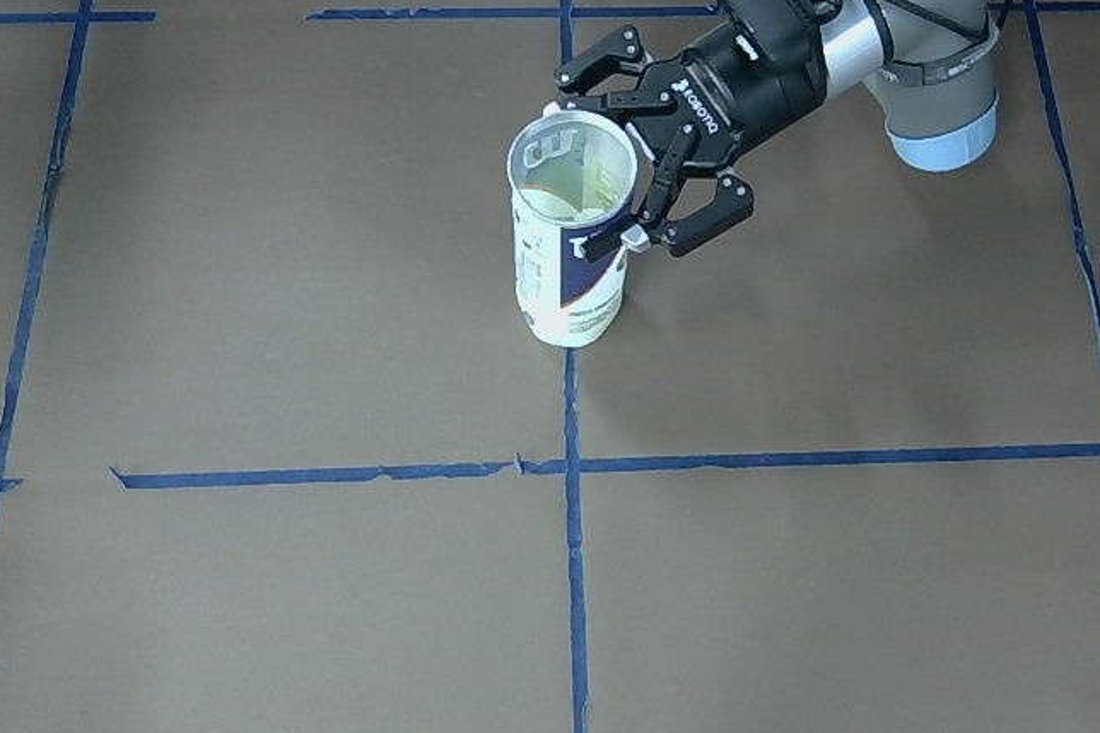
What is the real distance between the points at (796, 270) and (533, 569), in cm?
30.1
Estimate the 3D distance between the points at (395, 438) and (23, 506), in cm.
25.3
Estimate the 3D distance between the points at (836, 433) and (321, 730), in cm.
39.9
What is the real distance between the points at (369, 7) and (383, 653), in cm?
52.7
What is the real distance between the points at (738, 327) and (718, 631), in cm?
22.3
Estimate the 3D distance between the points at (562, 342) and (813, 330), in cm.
18.7
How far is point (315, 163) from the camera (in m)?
0.924
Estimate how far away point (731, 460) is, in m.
0.841
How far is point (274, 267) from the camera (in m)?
0.887
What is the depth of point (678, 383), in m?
0.863
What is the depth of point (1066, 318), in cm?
89.4
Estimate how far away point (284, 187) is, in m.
0.918
